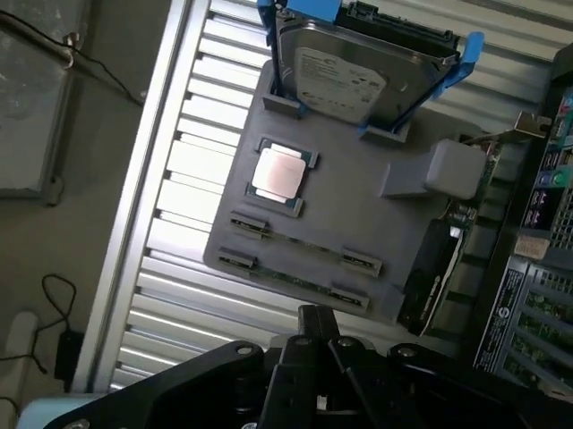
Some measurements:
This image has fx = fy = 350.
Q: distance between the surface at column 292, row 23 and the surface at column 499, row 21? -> 25.7 cm
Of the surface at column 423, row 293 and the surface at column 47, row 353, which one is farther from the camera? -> the surface at column 47, row 353
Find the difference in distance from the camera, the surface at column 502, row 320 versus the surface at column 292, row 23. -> 12.8 cm
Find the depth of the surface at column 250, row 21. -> 34.1 cm
